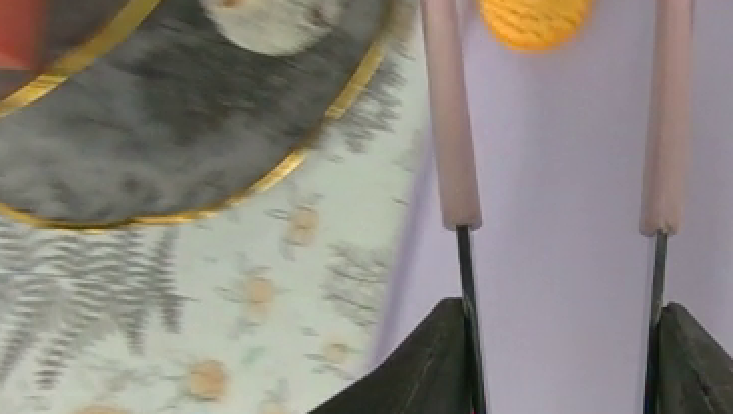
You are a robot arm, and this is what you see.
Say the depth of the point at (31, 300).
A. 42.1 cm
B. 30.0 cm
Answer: A
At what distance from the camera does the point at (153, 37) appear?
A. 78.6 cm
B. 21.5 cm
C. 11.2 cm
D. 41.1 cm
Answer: D
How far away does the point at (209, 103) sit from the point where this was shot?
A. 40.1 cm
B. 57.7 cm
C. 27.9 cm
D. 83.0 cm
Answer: A
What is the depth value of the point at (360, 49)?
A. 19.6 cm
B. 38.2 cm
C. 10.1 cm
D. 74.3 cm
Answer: B
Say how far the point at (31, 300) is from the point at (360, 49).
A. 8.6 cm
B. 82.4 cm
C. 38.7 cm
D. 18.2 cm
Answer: D
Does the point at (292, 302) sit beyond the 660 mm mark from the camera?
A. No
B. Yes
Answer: A
